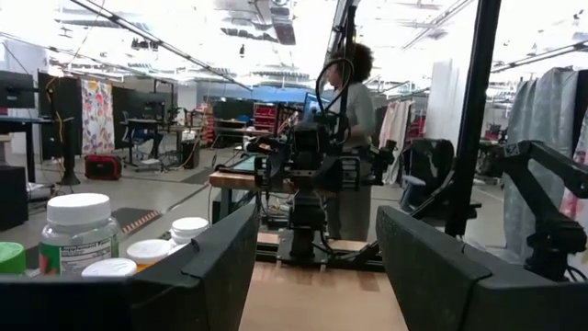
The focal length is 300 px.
- How much left-right adjustment before the fingers are lined up with the bottle @ x=80, y=233 (m)?
- The lateral move that lines the hand up with the bottle @ x=80, y=233 is 0.209 m to the left.
- I'd like to know the vertical offset, gripper frame, from my fingers' line to the bottle @ x=80, y=233. In m, please.
- In the end effector frame, the vertical misalignment between the approach axis and the bottle @ x=80, y=233 is 0.094 m down.
- How far back from the lens is the bottle @ x=80, y=233 (m)?
- The depth of the bottle @ x=80, y=233 is 0.271 m.
